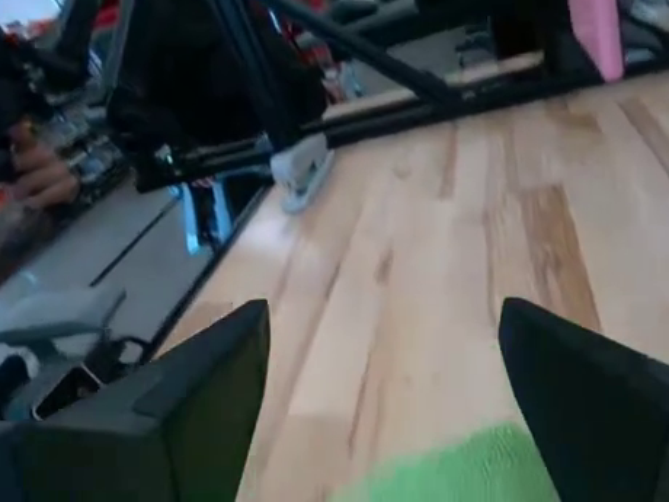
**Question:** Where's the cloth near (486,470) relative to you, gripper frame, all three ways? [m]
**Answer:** right 0.054 meters; down 0.117 meters; forward 0.068 meters

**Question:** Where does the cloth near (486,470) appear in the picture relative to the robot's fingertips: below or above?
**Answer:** below

